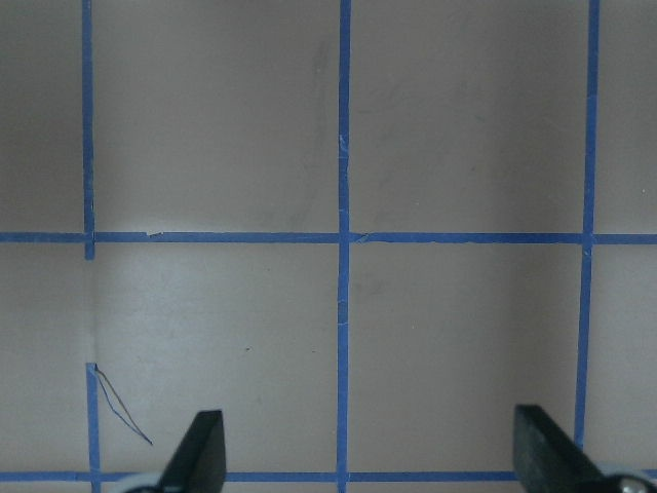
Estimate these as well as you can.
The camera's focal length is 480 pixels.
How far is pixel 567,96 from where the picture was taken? 18.0in
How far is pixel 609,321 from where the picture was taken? 18.6in
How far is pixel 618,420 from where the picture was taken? 18.9in
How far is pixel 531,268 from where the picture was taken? 18.4in
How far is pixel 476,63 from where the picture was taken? 17.9in
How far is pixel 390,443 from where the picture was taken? 18.8in
